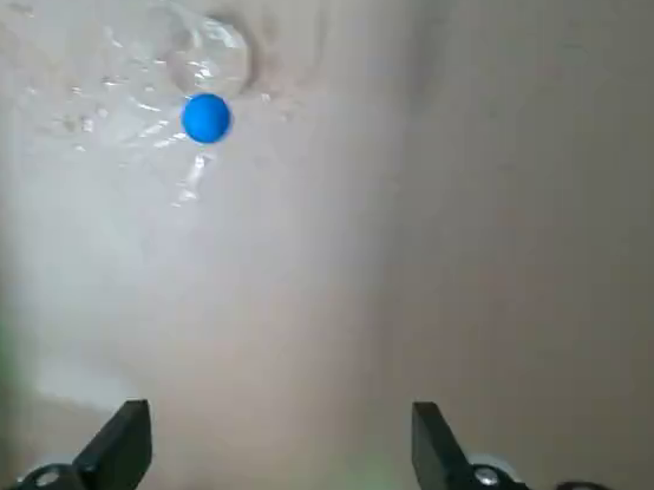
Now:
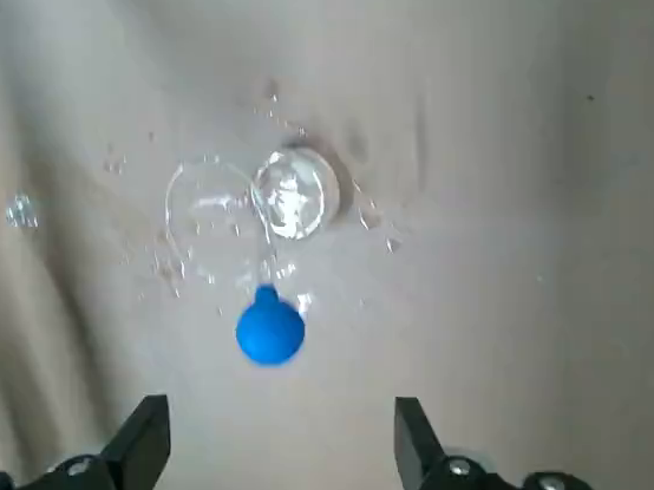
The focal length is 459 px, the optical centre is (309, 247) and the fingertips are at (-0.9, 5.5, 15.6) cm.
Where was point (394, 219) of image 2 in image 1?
[292, 94]
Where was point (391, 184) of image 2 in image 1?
[293, 65]
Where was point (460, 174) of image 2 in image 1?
[346, 64]
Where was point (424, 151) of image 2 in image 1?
[322, 42]
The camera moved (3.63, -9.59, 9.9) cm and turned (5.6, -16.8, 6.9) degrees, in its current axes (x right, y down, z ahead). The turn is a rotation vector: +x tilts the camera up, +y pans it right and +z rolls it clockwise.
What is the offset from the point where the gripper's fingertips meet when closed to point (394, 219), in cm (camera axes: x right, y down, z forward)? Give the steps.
Match in image 1: (292, 94)
Lens distortion: small
Without the rotation = (292, 94) rotated by (-5.6, 16.8, -6.9) degrees = (412, 134)
Disparity in y = 134 - 219 = -85 px
Pixels from centre = 134 - 247 = -113 px
Depth = (focal length · move down - pixels from centre · move ahead) / disparity = (459 · (-9.59) - (-113) · 9.9) / (-85) = (-4401.81 - (-1118.7)) / (-85) = -3283.11 / (-85) = 38.6 cm
Right of the camera = (x - centre x) · depth / focal length = (394 - 309) · 38.6 / 459 = 7.1 cm
Down from the camera = (y - centre y) · depth / focal length = (219 - 247) · 38.6 / 459 = -2.4 cm
From the fingertips = (right, down, depth) - fingertips = (7.1, -2.4, 38.6) - (-0.9, 5.5, 15.6) = (8.0, -7.9, 23.0) cm
If I closed now, would that point be between the fingertips? no
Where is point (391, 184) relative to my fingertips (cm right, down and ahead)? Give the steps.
Match in image 1: (293, 65)
Lens distortion: small
Without the rotation = (293, 65) rotated by (-5.6, 16.8, -6.9) degrees = (409, 106)
Disparity in y = 106 - 184 = -78 px
Pixels from centre = 106 - 247 = -141 px
Depth = (focal length · move down - pixels from centre · move ahead) / disparity = (459 · (-9.59) - (-141) · 9.9) / (-78) = (-4401.81 - (-1395.9)) / (-78) = -3005.91 / (-78) = 38.5 cm
Right of the camera = (x - centre x) · depth / focal length = (391 - 309) · 38.5 / 459 = 6.9 cm
Down from the camera = (y - centre y) · depth / focal length = (184 - 247) · 38.5 / 459 = -5.3 cm
From the fingertips = (right, down, depth) - fingertips = (6.9, -5.3, 38.5) - (-0.9, 5.5, 15.6) = (7.8, -10.8, 22.9) cm
If I closed now, would that point be between the fingertips? no
